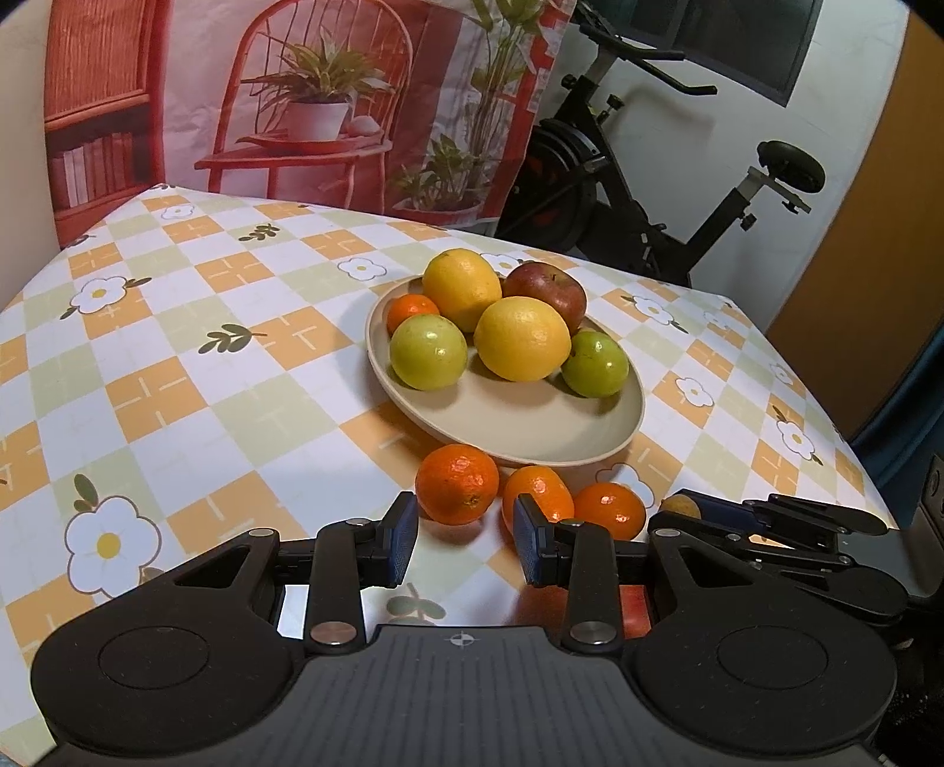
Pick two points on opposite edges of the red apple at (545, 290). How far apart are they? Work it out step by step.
Real span ≈ 6.3 cm
Opposite edges: (512, 271), (585, 314)
Span in the image = √((585 - 512)² + (314 - 271)²) = 85 px
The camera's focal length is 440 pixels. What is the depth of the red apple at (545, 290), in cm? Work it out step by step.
Distance from the camera = focal length × real span / span in the image = 440 × 6.3 / 85 = 32.6 cm
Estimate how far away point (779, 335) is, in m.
0.751
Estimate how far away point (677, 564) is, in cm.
7.8
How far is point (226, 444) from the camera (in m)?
0.213
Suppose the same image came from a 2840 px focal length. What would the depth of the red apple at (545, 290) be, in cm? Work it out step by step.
Distance from the camera = focal length × real span / span in the image = 2840 × 6.3 / 85 = 210.5 cm
